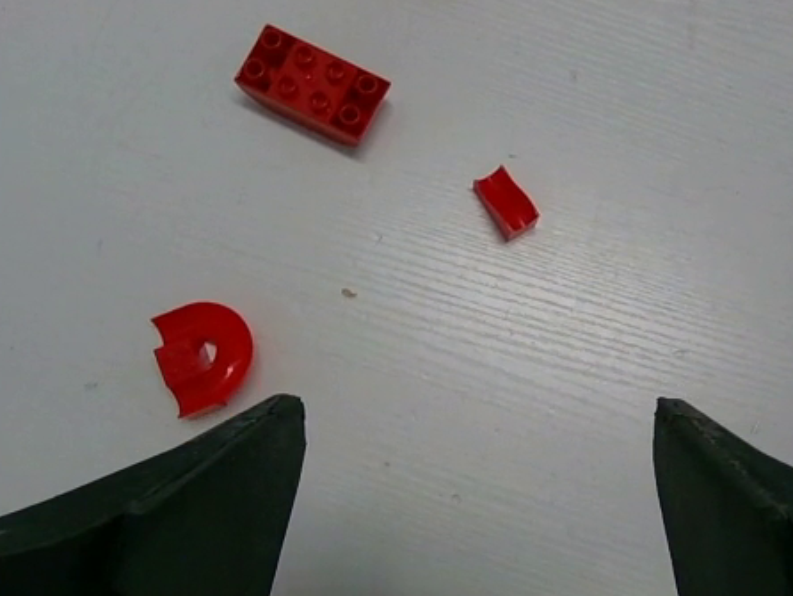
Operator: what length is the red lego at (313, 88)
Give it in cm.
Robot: Somewhere around 6.0 centimeters.
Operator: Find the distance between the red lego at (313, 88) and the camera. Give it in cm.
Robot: 31.4 centimeters or so.
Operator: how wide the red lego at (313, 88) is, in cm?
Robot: That'd be about 3.4 centimeters.
